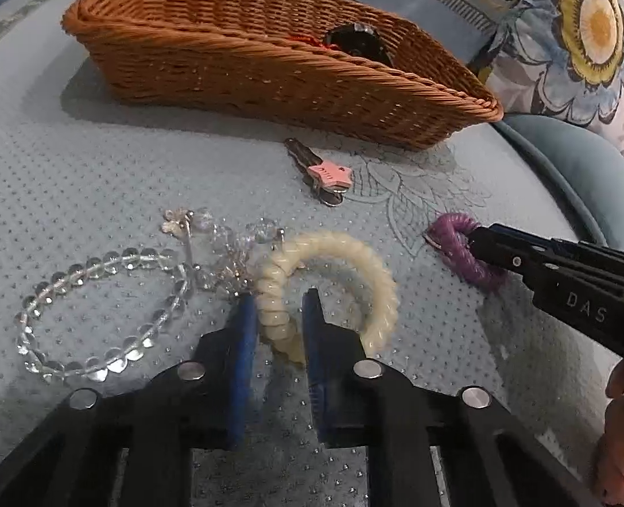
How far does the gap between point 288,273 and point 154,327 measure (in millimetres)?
56

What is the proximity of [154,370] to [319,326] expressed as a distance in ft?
0.191

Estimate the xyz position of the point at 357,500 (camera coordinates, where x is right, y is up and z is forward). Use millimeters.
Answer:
(18, -87, 101)

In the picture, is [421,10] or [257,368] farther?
[421,10]

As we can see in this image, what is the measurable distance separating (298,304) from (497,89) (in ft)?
1.399

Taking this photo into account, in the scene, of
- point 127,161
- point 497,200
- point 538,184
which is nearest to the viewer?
point 127,161

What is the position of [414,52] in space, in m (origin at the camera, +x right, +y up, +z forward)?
(0.105, 0.193, 0.296)

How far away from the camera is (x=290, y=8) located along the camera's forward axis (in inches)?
10.83

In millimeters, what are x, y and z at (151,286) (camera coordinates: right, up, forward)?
(-61, -14, 125)

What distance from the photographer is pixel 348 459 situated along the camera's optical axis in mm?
110

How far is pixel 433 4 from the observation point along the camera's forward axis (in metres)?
0.490

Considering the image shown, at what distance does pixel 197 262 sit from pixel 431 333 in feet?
0.353

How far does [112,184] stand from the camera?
0.146 metres

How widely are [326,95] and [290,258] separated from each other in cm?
10.9

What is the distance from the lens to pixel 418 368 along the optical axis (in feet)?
0.459

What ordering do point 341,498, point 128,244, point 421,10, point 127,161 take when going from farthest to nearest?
1. point 421,10
2. point 127,161
3. point 128,244
4. point 341,498

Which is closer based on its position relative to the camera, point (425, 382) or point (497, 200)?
point (425, 382)

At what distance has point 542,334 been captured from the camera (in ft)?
0.580

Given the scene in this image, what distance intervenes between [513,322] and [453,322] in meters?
0.047

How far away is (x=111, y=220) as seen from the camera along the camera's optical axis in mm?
135

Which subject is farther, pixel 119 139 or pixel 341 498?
pixel 119 139

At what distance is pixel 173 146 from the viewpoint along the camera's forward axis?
174 mm

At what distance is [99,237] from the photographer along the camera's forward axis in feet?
0.420
